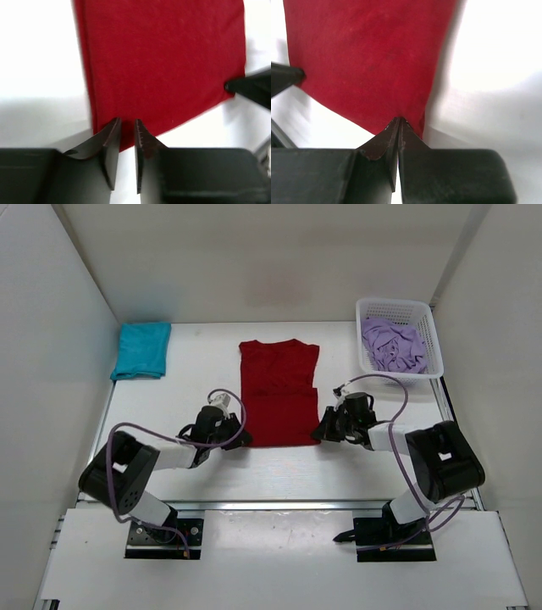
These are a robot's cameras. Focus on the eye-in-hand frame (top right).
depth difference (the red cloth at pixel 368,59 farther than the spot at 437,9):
5.3 cm
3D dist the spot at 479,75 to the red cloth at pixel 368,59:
10.6 cm
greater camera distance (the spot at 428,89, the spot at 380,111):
the spot at 380,111
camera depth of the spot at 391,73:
15.1 cm
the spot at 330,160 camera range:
3.3 cm
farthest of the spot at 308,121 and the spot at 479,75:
the spot at 308,121
